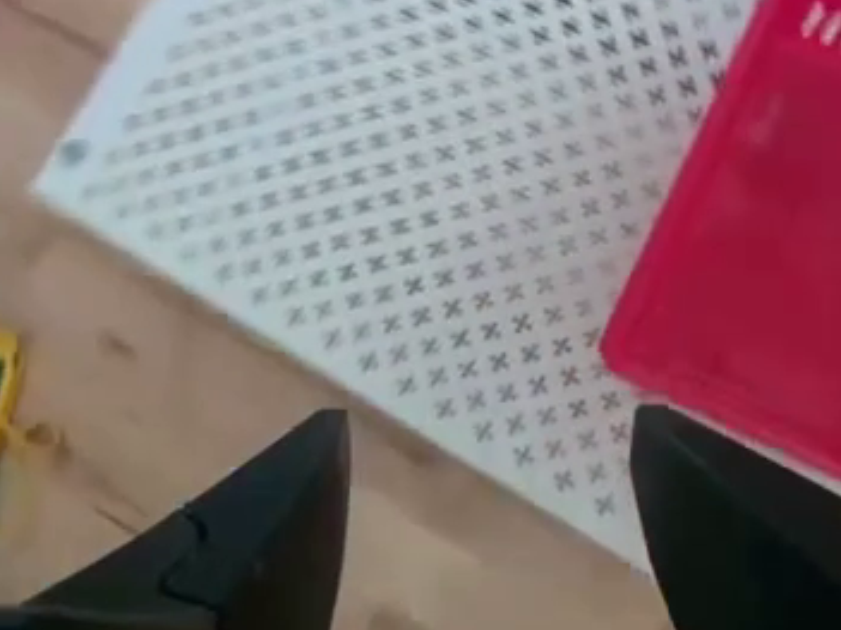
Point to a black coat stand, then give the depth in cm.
I can't spot any black coat stand.
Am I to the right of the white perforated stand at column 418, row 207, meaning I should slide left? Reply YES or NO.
YES
